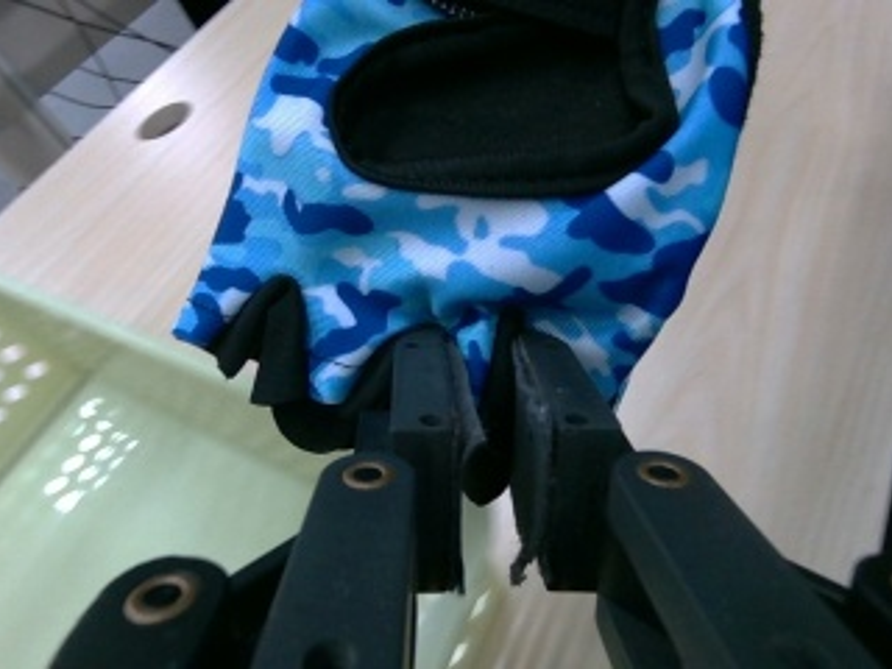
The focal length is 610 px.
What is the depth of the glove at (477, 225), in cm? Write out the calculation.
True size ≈ 7.8 cm
Endpoints: (221, 225), (712, 225)
Size in pixels = 712 - 221 = 491 px
Depth = focal length · true size / size in pixels = 610 · 7.8 / 491 = 9.7 cm
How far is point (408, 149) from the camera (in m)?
0.102
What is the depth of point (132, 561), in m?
0.259
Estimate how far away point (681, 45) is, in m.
0.093
